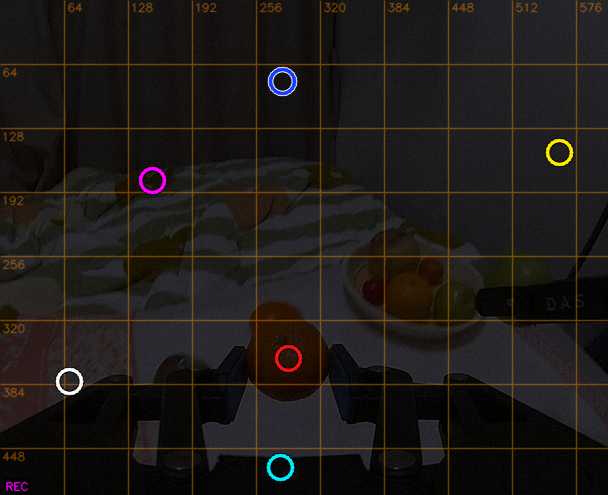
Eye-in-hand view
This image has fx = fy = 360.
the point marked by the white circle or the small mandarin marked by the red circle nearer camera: the small mandarin marked by the red circle
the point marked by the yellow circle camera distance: 69.2 centimeters
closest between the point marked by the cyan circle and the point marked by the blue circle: the point marked by the cyan circle
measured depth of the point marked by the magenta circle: 120.0 centimeters
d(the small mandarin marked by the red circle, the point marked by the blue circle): 153.0 centimeters
